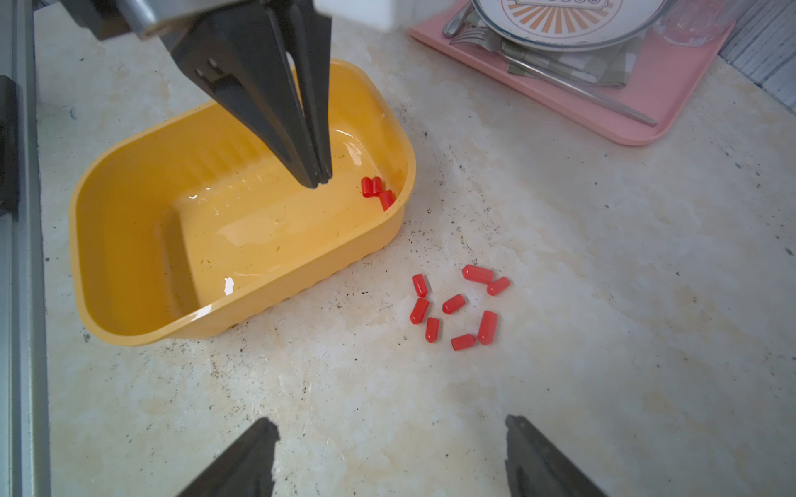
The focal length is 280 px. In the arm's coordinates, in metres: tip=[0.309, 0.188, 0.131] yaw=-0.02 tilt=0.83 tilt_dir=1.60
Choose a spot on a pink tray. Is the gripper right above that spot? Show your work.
Pink tray: pixel (646, 108)
Going straight down, the gripper lands at: (403, 396)
Offset right in the picture ≈ 0.239 m
Offset up in the picture ≈ 0.243 m
Picture right, in the arm's axes = (cos(yaw), sin(yaw)) = (cos(-0.02), sin(-0.02)) = (1.000, -0.020)
Picture up, in the arm's axes = (-sin(yaw), cos(yaw)) = (0.020, 1.000)
Move = offset right · picture right + offset up · picture up = 0.239 · (1.000, -0.020) + 0.243 · (0.020, 1.000) = (0.244, 0.238) m
New position = tip + move = (0.309, 0.188) + (0.244, 0.238) = (0.553, 0.426) m
Distance to move = √(0.244² + 0.238²) = 0.341 m
Lined up (within 0.02 m)? 0.341 ≥ 0.02, so no
